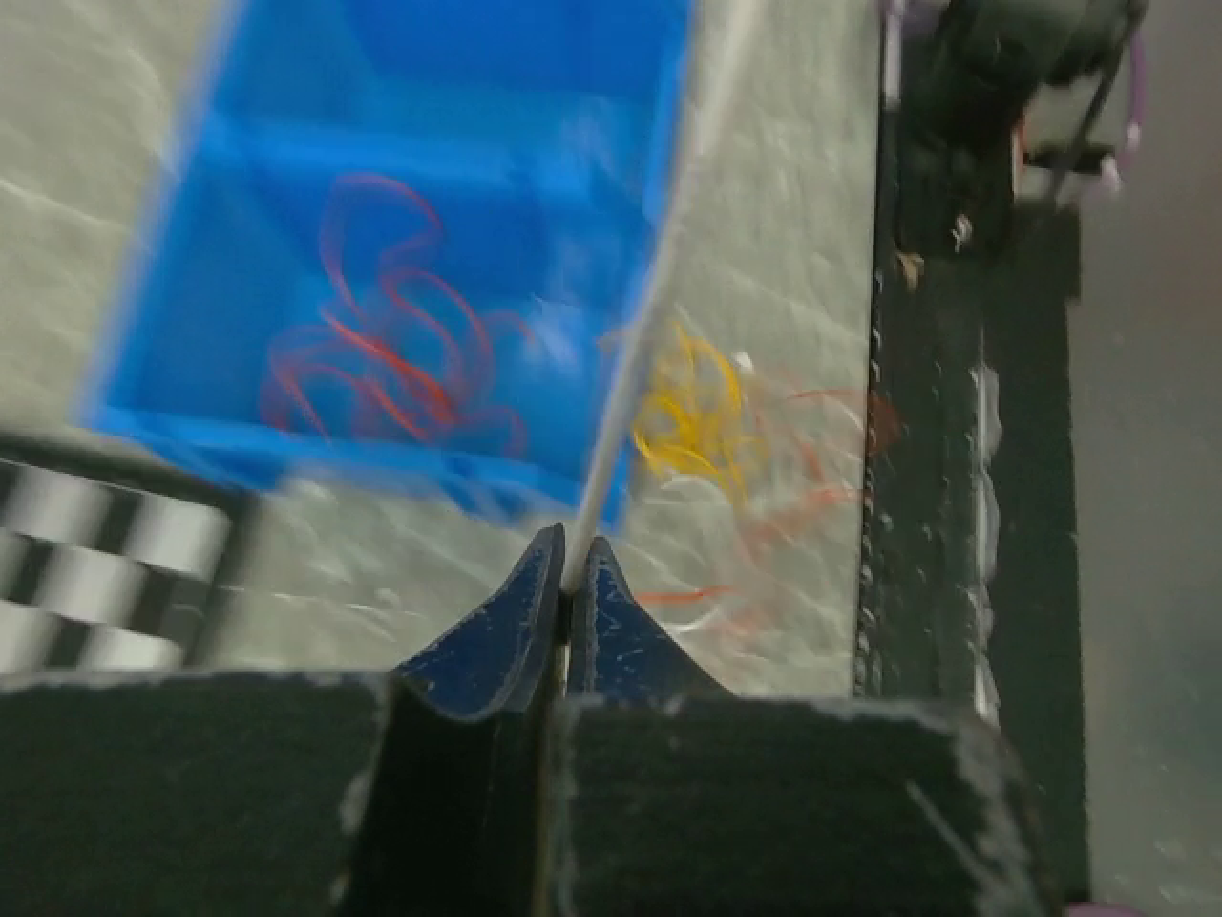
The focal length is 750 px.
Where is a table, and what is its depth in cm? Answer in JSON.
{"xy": [800, 230], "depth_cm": 46.8}
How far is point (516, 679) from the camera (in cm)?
7.9
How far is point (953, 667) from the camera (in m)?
0.395
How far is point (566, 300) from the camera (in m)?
0.451
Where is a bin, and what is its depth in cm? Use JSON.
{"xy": [191, 430], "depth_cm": 32.2}
